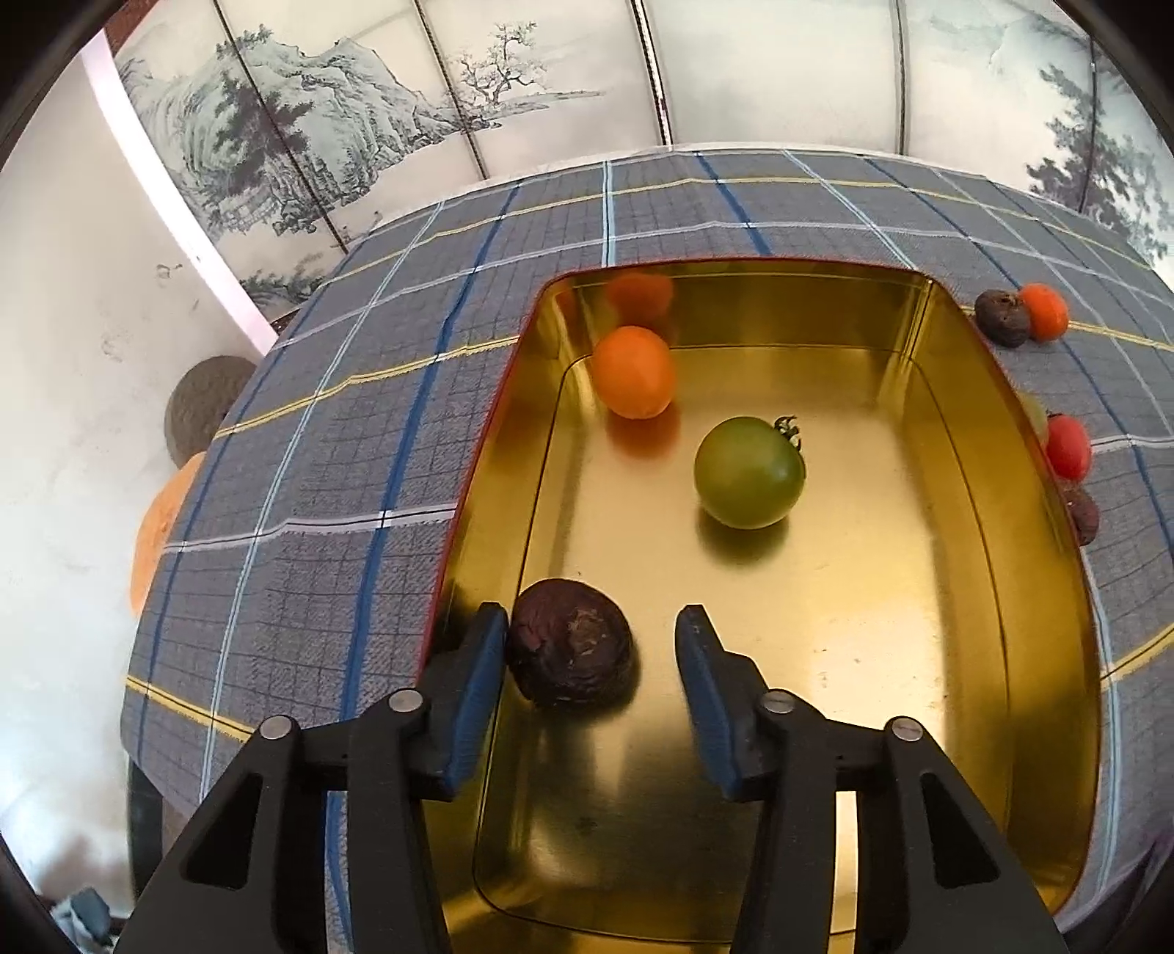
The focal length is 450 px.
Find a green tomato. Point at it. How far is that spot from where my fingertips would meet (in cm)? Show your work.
Where the fingertips would meet: at (587, 614), depth ≈ 13.1 cm
Green tomato: at (749, 472), depth ≈ 12.7 cm
Forward = object depth − fingertip depth = 12.7 − 13.1 = -0.4 cm
Right of the fingertips ≈ 4.8 cm
Down from the fingertips ≈ -4.2 cm
Total distance = √(forward² + right² + down²) = √((-0.4)² + 4.8² + (-4.2)²) = 6.4 cm
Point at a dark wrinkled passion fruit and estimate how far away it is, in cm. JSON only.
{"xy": [571, 652], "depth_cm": 11.0}
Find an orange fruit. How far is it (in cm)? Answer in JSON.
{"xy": [633, 371], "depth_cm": 16.4}
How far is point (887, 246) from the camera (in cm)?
23.0
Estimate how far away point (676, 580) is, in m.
0.146
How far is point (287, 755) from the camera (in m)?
0.056
